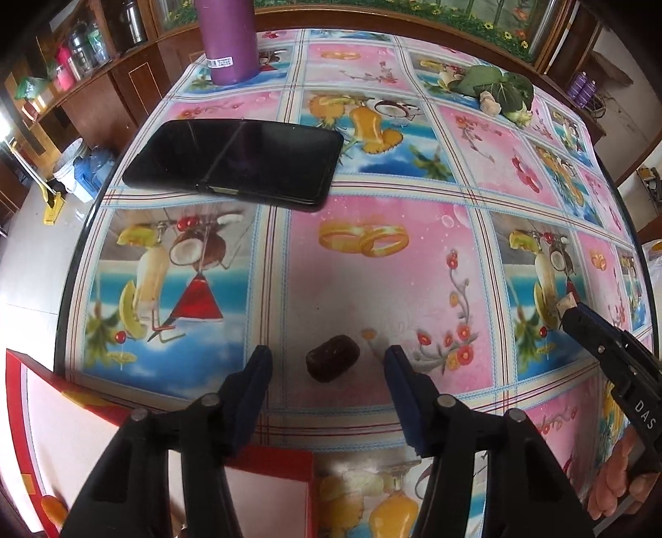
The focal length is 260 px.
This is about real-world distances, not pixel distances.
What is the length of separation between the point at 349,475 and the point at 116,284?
0.615 ft

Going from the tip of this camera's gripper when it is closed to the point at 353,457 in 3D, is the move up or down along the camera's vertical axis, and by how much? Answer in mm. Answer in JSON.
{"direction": "down", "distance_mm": 54}

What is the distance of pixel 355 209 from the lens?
0.15 metres

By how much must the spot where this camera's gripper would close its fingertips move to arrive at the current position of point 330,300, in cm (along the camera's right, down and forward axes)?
(0.2, -2.7, 0.6)

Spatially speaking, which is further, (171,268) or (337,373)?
(171,268)

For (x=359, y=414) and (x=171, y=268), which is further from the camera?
(x=171, y=268)

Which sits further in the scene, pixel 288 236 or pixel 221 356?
pixel 288 236

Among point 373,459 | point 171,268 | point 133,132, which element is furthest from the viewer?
point 133,132

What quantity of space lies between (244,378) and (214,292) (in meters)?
0.07

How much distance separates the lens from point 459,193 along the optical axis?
0.545 feet

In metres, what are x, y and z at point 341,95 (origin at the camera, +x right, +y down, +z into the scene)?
(0.014, -0.190, 0.203)

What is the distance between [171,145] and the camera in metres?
0.15

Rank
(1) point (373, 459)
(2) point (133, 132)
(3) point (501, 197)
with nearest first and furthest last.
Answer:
(1) point (373, 459), (3) point (501, 197), (2) point (133, 132)

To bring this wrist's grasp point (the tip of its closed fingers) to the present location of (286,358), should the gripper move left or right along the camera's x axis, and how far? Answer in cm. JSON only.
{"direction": "left", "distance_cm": 2.1}

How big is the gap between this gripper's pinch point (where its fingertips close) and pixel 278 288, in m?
0.04

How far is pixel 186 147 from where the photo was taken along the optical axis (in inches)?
6.06

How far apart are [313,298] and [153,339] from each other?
0.330 ft

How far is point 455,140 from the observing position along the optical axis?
191mm

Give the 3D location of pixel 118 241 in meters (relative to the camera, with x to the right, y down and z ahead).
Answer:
(-0.153, -0.032, 0.138)

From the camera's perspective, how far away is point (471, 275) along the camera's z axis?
145 millimetres

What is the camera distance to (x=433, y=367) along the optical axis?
0.13m

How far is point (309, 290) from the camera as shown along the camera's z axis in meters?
0.14

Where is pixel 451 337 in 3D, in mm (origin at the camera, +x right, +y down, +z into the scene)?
(71, 30, 132)

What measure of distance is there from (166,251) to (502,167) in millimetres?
295

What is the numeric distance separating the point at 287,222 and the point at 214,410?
11.4cm

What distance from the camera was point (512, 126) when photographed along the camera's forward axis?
22.2 centimetres

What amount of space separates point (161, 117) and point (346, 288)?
25.6 cm
